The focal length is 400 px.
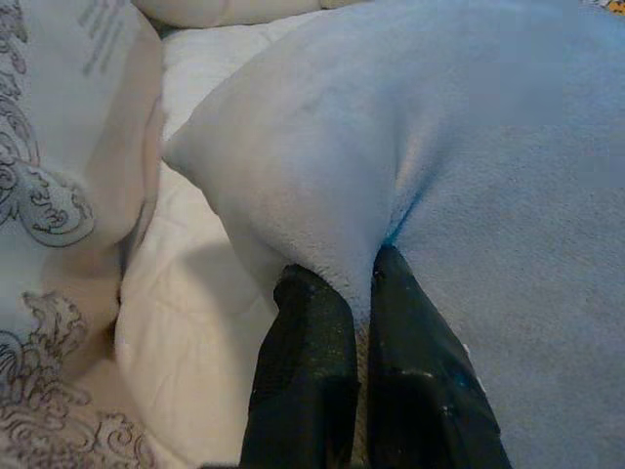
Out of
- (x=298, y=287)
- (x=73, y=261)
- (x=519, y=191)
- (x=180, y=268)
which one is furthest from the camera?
(x=180, y=268)

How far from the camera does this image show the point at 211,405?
0.952 ft

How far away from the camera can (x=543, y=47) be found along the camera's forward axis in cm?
12.0

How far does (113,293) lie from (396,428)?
12.73 inches

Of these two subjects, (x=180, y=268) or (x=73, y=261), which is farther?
(x=180, y=268)

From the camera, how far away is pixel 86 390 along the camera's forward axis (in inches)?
10.58

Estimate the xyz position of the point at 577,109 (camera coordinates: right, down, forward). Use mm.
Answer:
(70, -34, 106)

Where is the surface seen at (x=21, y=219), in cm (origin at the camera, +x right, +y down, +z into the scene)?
(-17.6, -1.1, 23.8)

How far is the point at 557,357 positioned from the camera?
84 millimetres

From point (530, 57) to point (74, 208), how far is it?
0.944 ft

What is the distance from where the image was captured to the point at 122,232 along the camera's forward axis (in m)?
0.35

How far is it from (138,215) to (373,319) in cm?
37.0

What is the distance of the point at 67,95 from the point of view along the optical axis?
33.3cm

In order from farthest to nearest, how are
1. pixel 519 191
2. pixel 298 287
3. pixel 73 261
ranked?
pixel 73 261 → pixel 519 191 → pixel 298 287

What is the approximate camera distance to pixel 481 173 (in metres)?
0.10

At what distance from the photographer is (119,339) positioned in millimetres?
327

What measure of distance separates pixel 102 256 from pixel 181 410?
0.447 ft

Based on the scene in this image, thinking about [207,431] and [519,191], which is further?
[207,431]

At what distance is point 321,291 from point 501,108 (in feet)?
0.24

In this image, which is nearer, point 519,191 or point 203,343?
point 519,191

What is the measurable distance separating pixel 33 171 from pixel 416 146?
259 millimetres

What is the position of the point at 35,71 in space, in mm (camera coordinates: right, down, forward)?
(-215, -127, 305)

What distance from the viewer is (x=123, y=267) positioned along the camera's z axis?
0.37 meters
